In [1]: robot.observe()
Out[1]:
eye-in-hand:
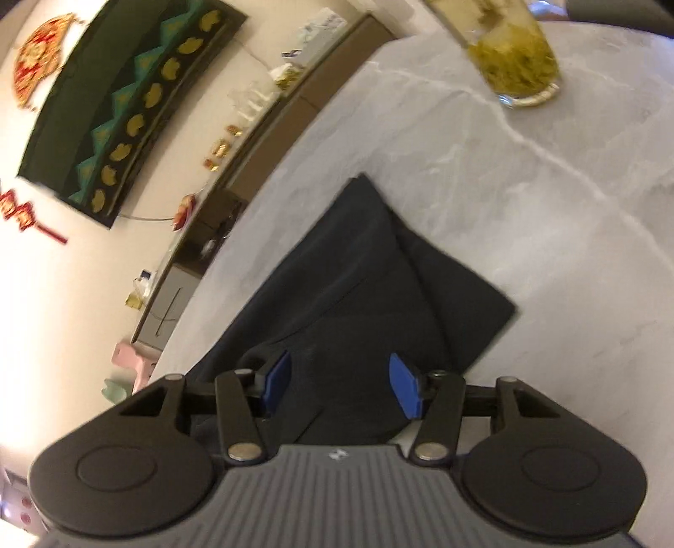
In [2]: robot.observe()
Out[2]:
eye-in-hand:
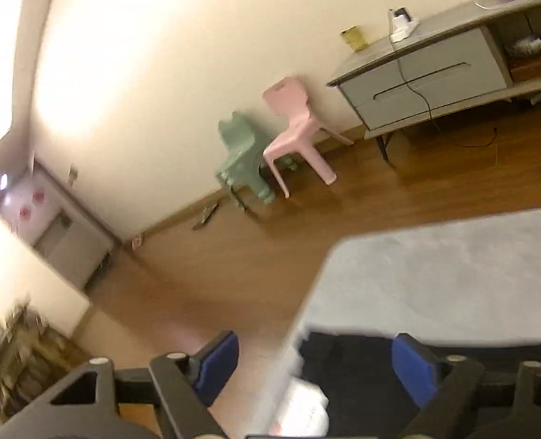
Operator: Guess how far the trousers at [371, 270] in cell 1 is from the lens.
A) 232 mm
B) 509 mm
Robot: A) 232 mm
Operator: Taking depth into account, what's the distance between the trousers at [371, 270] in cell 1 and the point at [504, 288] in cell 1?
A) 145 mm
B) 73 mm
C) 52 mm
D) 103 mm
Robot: D) 103 mm
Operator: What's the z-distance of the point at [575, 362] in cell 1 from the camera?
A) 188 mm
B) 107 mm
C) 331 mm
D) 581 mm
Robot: B) 107 mm
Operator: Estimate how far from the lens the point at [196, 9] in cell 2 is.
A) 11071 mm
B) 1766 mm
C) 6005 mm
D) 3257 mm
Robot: B) 1766 mm
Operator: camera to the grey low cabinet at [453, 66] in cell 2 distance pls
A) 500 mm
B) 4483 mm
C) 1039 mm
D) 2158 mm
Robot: C) 1039 mm
